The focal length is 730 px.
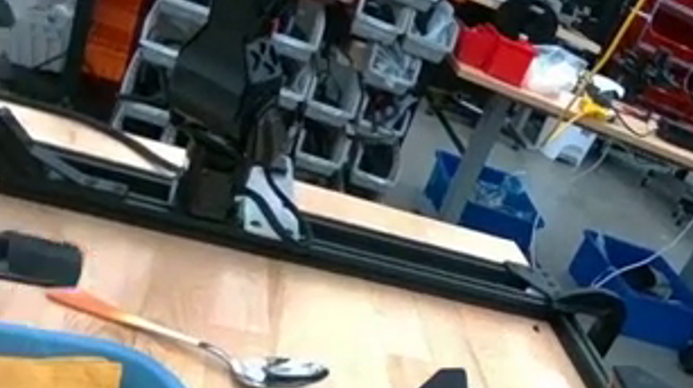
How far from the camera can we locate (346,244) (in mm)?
725

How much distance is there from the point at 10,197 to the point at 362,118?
5.728 feet

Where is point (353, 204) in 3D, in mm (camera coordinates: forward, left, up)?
(814, -10, -12)

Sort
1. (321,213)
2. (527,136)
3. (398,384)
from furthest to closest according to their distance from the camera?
(527,136) → (321,213) → (398,384)

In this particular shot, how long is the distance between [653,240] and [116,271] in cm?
361.1

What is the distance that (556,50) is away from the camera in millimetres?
2356

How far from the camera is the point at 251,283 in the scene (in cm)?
62.6

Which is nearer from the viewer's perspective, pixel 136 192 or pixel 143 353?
pixel 143 353

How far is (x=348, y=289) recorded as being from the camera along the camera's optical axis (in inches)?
26.19

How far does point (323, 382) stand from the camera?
53.1 cm

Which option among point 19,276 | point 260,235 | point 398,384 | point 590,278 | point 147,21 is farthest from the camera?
point 590,278

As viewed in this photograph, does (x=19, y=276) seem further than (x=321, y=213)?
No

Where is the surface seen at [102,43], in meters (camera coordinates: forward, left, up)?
(2.516, 0.757, 0.467)

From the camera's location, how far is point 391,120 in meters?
2.329

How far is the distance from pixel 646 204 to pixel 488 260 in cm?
393.4

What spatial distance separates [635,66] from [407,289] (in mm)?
3044

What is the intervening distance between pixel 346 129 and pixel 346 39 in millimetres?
270

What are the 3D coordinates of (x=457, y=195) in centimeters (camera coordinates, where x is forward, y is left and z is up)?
(279.3, -43.1, -0.5)

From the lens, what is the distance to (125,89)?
7.729ft

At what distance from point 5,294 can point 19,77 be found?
7.298ft

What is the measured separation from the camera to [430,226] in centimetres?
83.6

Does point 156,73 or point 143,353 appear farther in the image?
point 156,73

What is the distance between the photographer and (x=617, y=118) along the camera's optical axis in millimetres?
2551
